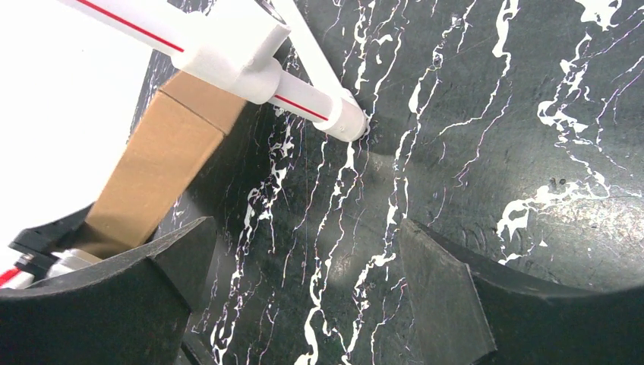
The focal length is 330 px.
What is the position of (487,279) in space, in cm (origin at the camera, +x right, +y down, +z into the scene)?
(3.8, 2.2, 7.5)

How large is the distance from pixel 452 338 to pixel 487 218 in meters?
0.158

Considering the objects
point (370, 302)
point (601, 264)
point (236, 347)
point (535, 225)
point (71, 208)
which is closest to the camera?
point (601, 264)

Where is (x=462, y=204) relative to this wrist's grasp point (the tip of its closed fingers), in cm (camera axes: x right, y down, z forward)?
(11.0, -0.4, 9.0)

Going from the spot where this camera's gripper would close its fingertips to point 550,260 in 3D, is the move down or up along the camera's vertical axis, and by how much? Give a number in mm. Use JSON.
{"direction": "down", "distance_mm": 28}

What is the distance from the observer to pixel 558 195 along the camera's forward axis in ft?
0.663

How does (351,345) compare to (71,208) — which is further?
(71,208)

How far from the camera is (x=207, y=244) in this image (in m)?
0.138

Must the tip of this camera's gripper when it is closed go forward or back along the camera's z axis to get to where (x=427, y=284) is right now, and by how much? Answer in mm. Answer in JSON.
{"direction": "back", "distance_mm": 40}

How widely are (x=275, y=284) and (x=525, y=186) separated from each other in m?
0.254

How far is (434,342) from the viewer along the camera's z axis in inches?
4.11

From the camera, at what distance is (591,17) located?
0.208 metres

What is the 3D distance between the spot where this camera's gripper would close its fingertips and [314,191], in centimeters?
19.4

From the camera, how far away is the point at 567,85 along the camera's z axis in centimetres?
20.9

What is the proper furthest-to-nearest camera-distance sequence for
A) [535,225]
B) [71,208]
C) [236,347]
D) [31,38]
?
[71,208]
[31,38]
[236,347]
[535,225]

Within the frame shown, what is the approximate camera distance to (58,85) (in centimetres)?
73.5

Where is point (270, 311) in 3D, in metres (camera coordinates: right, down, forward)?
(-0.055, 0.134, 0.351)

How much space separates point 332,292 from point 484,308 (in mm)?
242

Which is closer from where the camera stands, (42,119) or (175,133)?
(175,133)

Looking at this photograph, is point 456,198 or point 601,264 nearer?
point 601,264

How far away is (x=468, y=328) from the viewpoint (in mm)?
80

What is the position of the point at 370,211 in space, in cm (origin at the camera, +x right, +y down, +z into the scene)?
(4.3, 2.2, 29.1)

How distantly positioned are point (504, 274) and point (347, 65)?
30.4cm

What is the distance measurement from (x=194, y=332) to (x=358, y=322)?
27.7 cm

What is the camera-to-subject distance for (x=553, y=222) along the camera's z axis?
201mm

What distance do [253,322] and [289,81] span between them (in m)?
0.267

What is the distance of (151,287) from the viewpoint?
9.1cm
